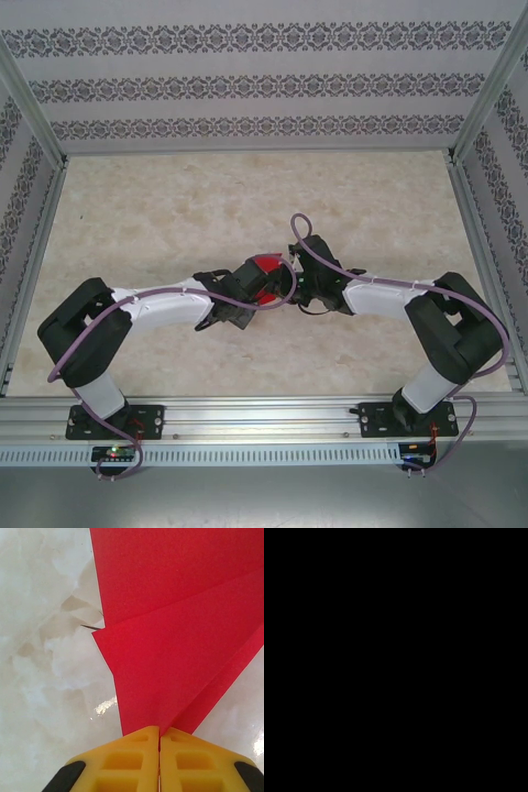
State the distance between the gripper fingertips and the red paper @ [179, 628]. Use inches. Round it. Write numbers in words.
Answer:
two inches
